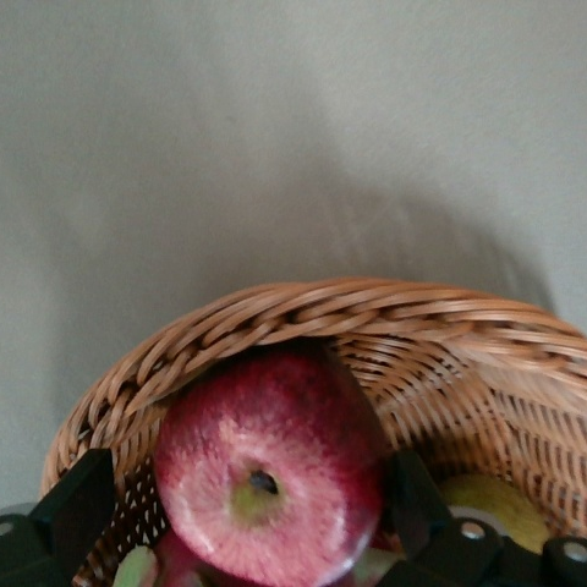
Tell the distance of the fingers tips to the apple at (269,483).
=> 3.0cm
